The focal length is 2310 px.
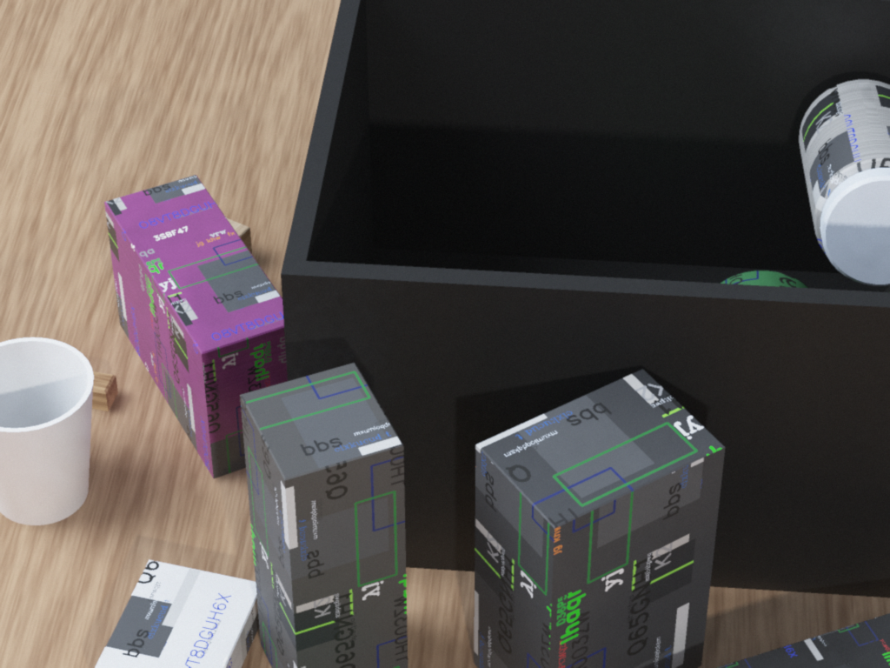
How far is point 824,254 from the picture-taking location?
5.052 ft

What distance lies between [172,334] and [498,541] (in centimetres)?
28.8

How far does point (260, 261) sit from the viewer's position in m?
1.56

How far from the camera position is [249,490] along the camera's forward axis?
1.22m

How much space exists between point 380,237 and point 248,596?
344 millimetres

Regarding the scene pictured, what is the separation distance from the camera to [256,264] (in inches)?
55.12

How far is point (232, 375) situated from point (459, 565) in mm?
174

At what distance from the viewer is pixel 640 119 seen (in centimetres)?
148.0

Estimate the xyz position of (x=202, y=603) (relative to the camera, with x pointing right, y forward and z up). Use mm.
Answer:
(-137, 1299, -151)

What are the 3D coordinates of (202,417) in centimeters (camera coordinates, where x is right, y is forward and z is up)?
(-14.5, 138.5, -5.0)

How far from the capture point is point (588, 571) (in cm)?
117.9

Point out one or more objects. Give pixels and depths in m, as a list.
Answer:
- cup (51, 449): 1.332 m

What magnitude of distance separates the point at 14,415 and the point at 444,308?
321mm

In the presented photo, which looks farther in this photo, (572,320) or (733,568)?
(733,568)

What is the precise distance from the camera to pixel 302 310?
4.030 ft

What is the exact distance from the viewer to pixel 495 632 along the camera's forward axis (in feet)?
4.11

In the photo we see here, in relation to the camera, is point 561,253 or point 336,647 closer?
point 336,647

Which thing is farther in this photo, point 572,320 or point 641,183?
point 641,183
